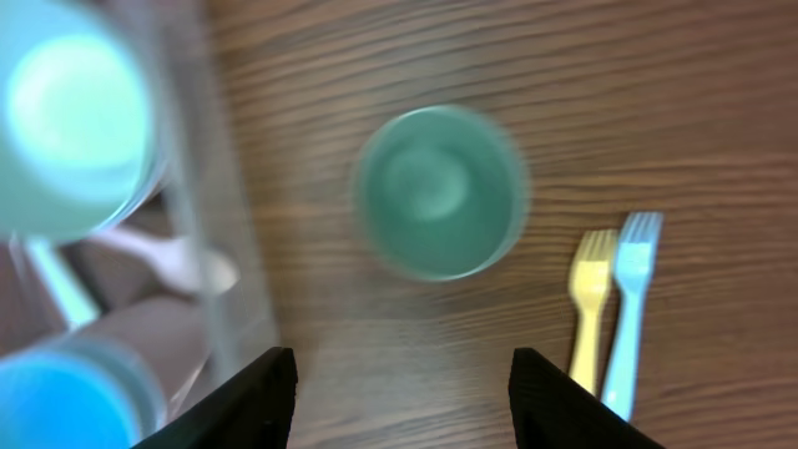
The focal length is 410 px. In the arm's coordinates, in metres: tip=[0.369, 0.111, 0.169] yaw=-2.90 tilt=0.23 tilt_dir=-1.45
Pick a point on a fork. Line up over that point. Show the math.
Fork: pixel (636, 256)
Going straight down, the gripper lands at: (390, 258)
Gap right in the image ≈ 0.164 m
Gap up in the image ≈ -0.021 m
Image right, in the arm's axes = (cos(yaw), sin(yaw)) = (cos(-2.90), sin(-2.90)) = (-0.971, -0.239)
Image up, in the arm's axes = (-sin(yaw), cos(yaw)) = (0.239, -0.971)
Move = gap right × image right + gap up × image up = 0.164 × (-0.971, -0.239) + (-0.021) × (0.239, -0.971) = (-0.164, -0.019) m
Goal = tip + move = (0.369, 0.111) + (-0.164, -0.019) = (0.205, 0.092) m
Distance to move = √((-0.164)² + (-0.019)²) = 0.165 m
Lined up to begin with (within 0.02 m)? 0.165 ≥ 0.02, so no
